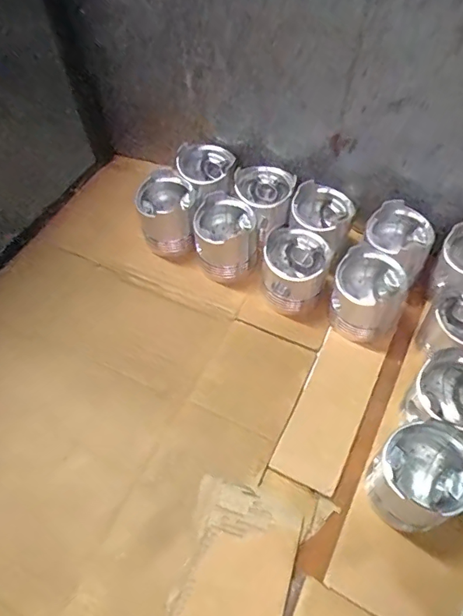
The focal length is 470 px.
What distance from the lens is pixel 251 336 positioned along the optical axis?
0.62m

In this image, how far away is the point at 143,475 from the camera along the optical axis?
507mm

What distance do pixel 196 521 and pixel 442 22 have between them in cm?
55.6

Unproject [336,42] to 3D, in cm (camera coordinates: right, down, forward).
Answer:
(11.8, -29.8, 52.1)

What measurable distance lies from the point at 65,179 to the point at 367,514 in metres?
0.67

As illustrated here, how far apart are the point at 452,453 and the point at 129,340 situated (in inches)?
15.88

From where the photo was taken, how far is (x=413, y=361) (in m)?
0.59

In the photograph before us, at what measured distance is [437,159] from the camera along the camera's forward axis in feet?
1.88

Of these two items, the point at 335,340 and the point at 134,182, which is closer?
the point at 335,340

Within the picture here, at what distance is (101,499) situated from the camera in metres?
0.49

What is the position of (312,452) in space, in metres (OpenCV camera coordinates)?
(0.091, 0.163, 0.526)

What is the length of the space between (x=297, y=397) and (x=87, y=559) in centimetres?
28.3

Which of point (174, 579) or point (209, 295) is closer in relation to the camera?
point (174, 579)

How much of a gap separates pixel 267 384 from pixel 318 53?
39.8 centimetres

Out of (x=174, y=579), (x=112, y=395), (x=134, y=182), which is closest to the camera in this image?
(x=174, y=579)

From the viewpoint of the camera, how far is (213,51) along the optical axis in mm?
608

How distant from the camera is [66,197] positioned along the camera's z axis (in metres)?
0.80

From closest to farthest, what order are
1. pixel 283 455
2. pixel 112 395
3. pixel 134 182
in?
pixel 283 455 → pixel 112 395 → pixel 134 182

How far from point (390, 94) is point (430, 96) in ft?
0.14

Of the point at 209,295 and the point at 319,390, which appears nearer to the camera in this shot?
the point at 319,390

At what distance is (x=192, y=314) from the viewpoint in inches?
24.96

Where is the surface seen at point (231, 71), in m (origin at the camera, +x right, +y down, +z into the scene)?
(0.000, -0.316, 0.622)

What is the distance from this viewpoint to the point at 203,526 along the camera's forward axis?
18.70 inches
